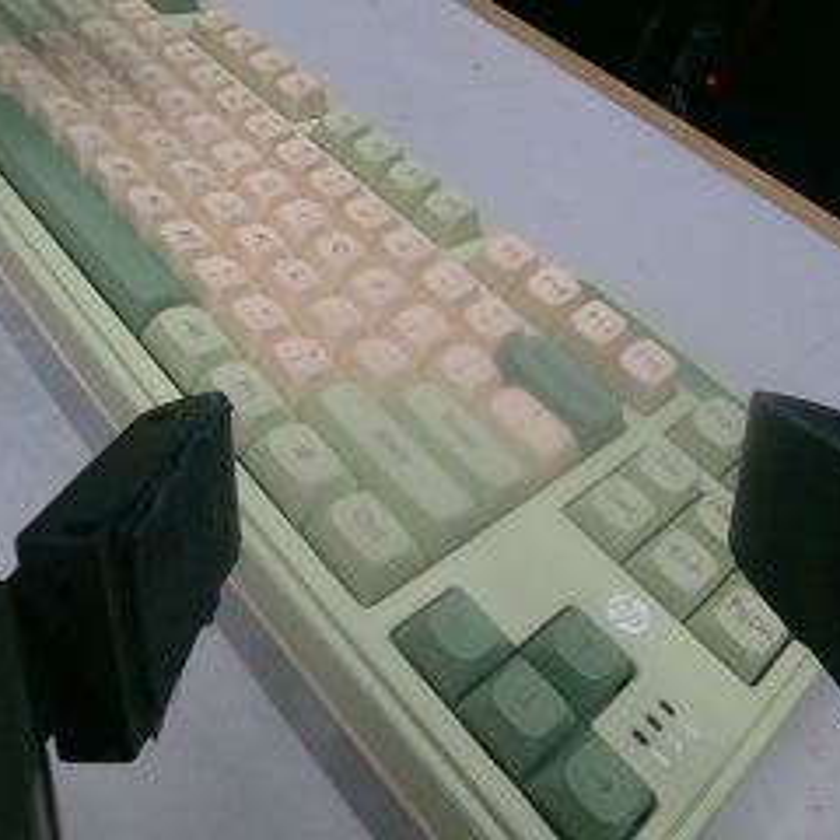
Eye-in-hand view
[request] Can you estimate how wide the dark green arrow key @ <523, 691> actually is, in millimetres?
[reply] Best guess: 17 millimetres.
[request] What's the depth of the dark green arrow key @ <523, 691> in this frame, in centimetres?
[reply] The camera is 14.6 centimetres from the dark green arrow key @ <523, 691>.
